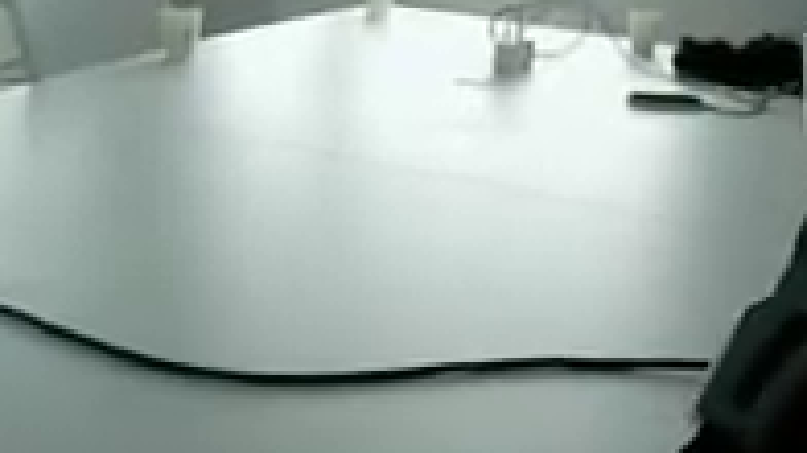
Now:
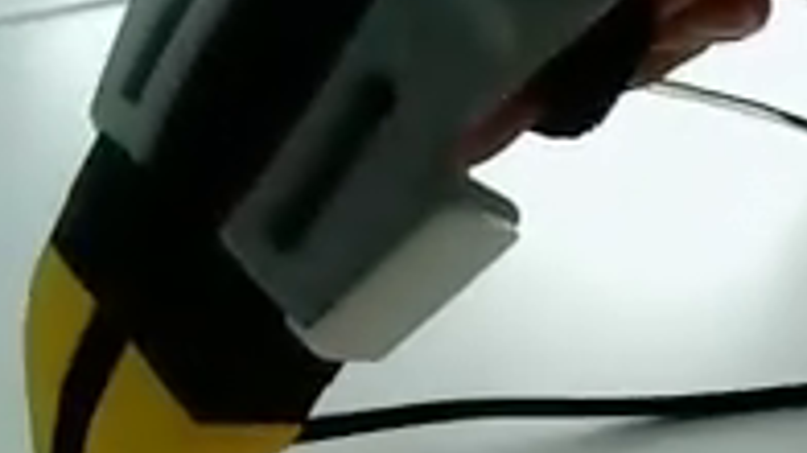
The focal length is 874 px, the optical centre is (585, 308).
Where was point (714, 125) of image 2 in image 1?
[518, 397]
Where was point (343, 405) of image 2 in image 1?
out of view
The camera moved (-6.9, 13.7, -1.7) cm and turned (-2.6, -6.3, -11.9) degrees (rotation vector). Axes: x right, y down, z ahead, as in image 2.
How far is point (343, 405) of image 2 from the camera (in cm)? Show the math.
Match in image 1: out of view, so can't triangulate
Estimated depth ≈ 22.1 cm
